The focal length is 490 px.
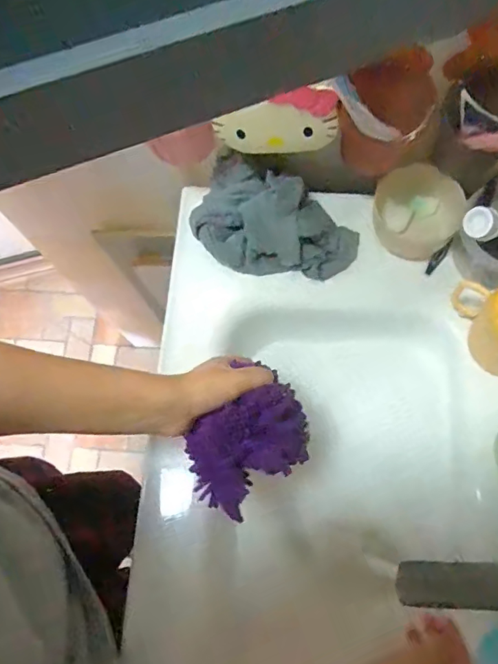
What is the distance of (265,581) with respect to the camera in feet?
1.93

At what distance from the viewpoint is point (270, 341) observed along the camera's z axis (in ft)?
2.08

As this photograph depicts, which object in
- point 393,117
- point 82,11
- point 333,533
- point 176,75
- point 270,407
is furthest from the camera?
point 333,533

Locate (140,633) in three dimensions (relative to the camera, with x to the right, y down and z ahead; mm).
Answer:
(-127, 355, 570)

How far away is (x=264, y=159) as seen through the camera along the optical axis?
56.9 centimetres

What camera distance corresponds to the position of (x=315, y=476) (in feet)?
1.99

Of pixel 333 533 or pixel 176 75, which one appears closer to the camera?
pixel 176 75

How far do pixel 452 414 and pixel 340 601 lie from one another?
263 mm

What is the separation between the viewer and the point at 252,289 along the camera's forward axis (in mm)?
626

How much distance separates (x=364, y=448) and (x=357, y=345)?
0.428 feet

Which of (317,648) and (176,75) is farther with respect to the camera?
(317,648)

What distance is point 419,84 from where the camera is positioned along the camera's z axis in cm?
49.0

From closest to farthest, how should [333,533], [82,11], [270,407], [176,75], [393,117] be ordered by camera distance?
[82,11] → [176,75] → [270,407] → [393,117] → [333,533]

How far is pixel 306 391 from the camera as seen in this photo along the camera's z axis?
62.6 centimetres

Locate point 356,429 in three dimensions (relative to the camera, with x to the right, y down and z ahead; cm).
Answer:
(13.7, 12.4, 60.7)

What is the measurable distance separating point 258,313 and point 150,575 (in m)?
0.35

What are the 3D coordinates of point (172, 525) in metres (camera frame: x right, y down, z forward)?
(-0.094, 0.240, 0.606)

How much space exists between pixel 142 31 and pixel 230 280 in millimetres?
400

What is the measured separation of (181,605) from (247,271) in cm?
41.6

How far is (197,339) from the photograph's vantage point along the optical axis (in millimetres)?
636

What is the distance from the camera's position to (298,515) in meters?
0.60

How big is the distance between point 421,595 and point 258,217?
0.43 metres

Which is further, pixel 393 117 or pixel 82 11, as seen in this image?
pixel 393 117
